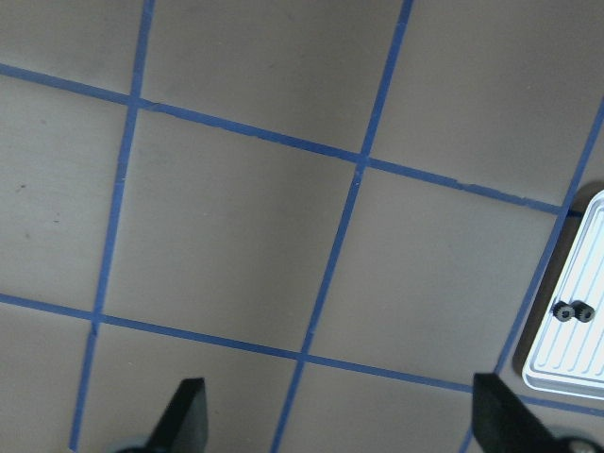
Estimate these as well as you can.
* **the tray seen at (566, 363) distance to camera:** 0.54 m
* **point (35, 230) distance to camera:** 0.46 m
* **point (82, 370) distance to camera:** 0.51 m
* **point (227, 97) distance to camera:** 0.44 m
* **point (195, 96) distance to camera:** 0.43 m
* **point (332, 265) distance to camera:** 0.49 m
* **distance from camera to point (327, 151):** 0.46 m
